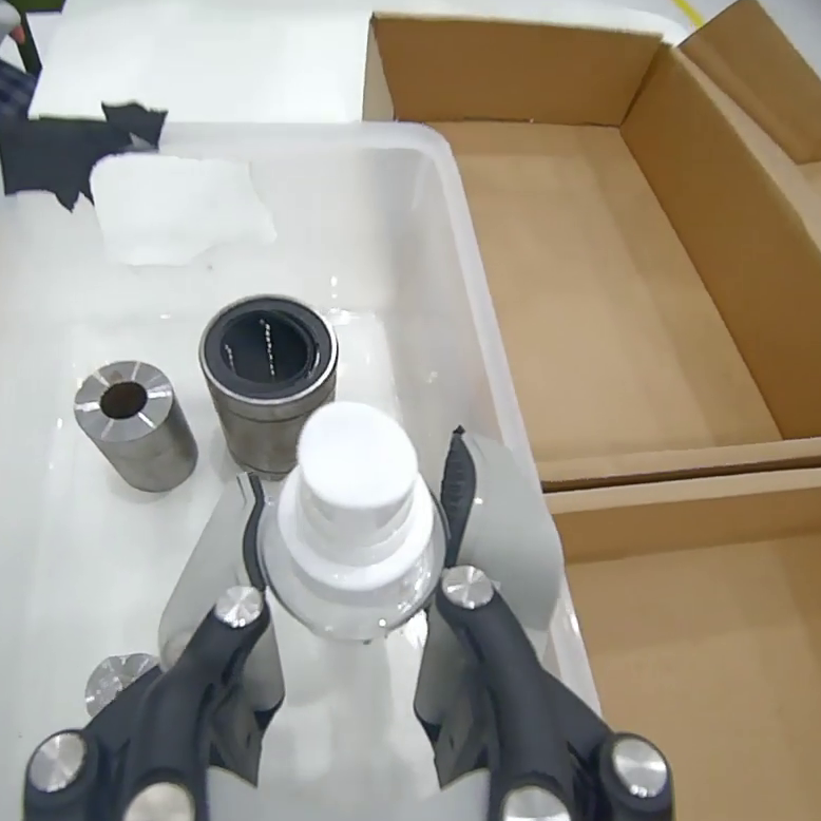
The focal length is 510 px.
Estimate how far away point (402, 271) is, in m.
0.259
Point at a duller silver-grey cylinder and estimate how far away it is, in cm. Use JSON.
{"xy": [134, 421], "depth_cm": 19.5}
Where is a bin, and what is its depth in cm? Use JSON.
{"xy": [474, 254], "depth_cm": 18.1}
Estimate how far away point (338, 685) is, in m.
0.213
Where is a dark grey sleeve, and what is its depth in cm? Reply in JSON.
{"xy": [268, 360], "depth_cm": 21.6}
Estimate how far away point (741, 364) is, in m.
0.293
